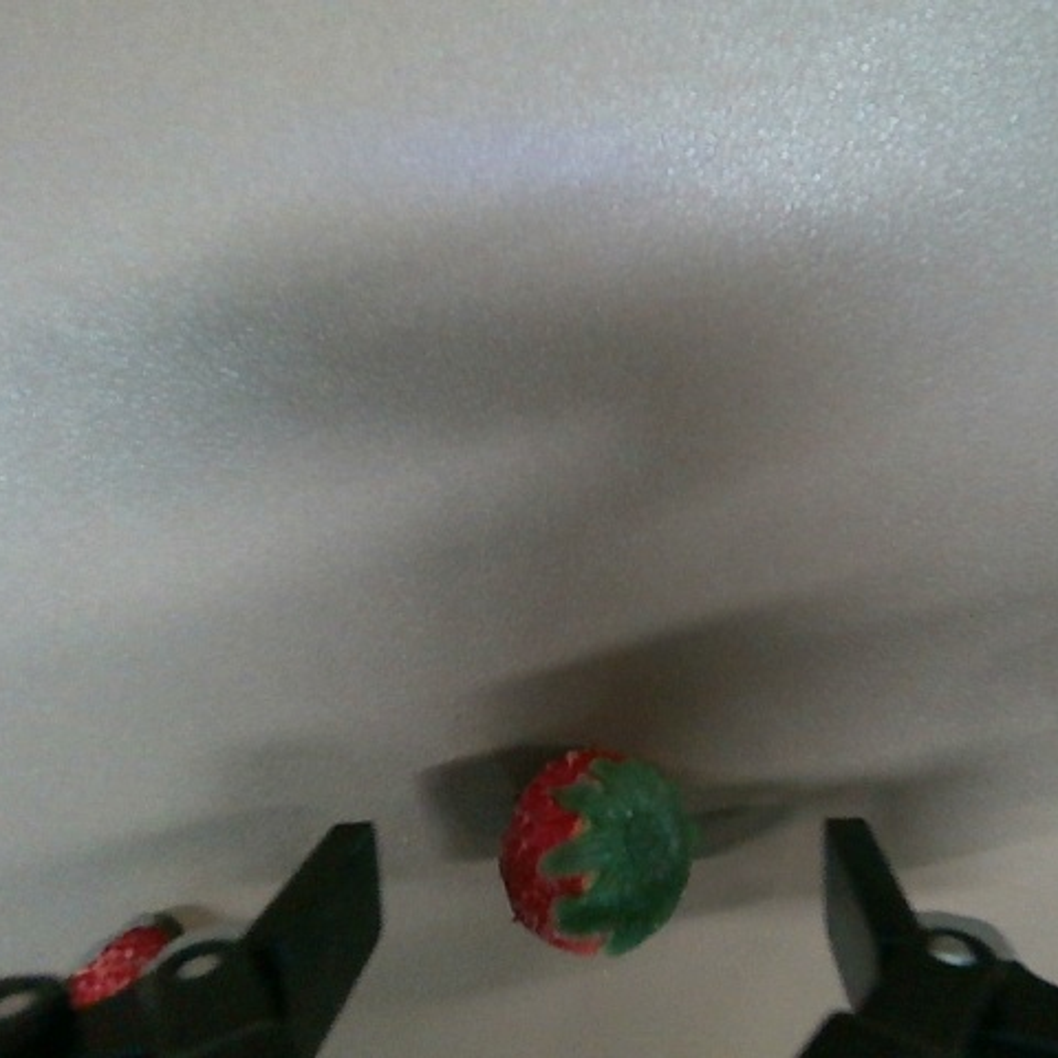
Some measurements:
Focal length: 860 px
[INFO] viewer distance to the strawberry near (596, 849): 134 millimetres
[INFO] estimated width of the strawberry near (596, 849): 30 millimetres
